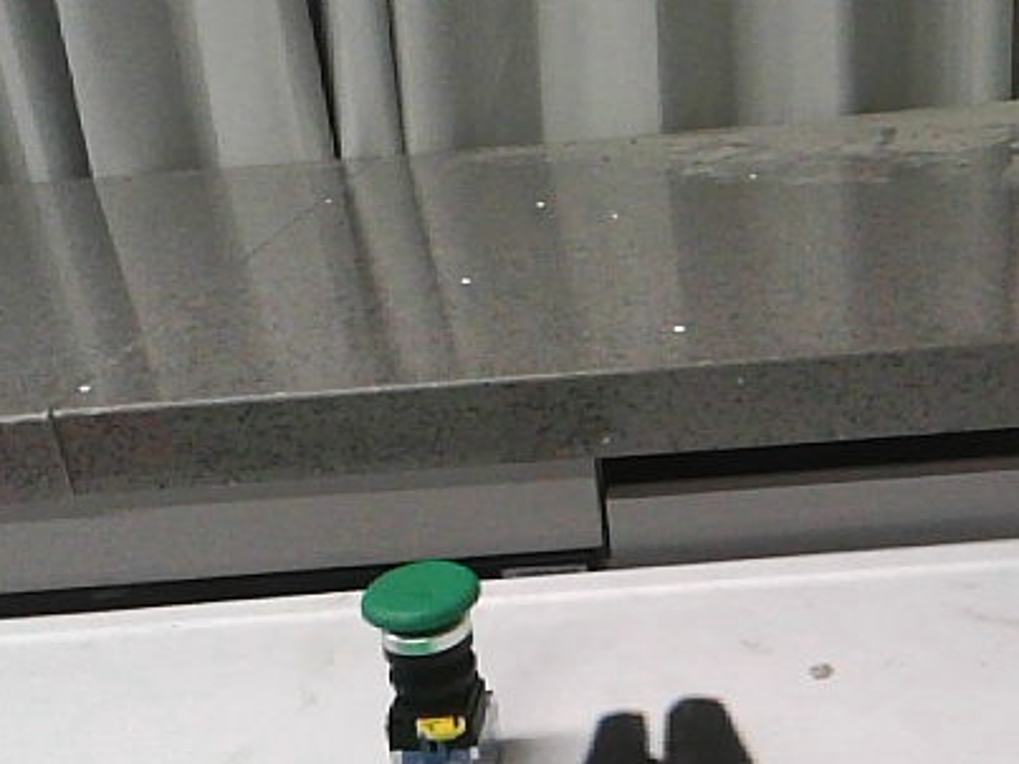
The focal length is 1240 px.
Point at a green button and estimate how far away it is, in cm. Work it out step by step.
Location: (418, 600)
Endpoints: (365, 598), (476, 598)
Size in pixels = 476 − 365 = 111 px
Actual size ≈ 3.5 cm
Depth = focal length × actual size ÷ size in pixels = 1240 × 3.5 ÷ 111 = 39.1 cm
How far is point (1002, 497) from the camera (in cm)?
55.3
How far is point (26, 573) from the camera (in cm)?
56.8
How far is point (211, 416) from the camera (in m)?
0.523
